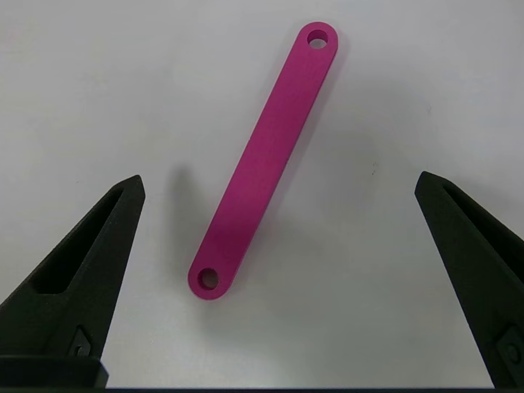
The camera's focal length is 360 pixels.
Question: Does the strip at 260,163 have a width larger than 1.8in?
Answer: no

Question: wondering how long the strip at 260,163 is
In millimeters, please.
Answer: around 130mm

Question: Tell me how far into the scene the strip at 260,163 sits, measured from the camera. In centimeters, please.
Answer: around 14.9cm

